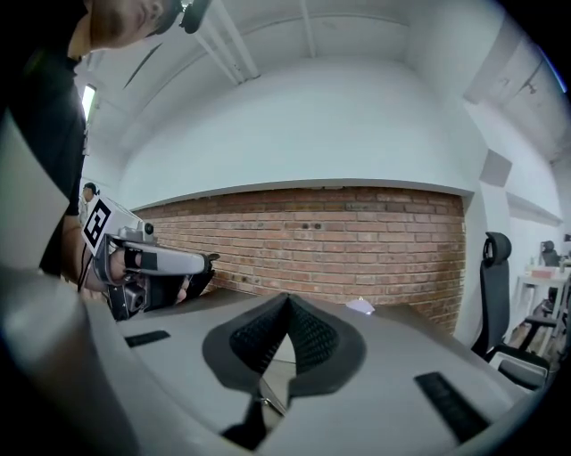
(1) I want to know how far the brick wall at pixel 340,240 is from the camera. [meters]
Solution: 0.727 meters.
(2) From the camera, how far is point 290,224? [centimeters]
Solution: 81.3 centimeters.
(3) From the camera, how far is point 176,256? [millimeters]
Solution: 121 millimeters.
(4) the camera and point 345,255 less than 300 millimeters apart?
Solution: No.
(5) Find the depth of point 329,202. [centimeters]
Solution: 77.1 centimeters.
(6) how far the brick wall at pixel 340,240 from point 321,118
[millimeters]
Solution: 772 millimeters.
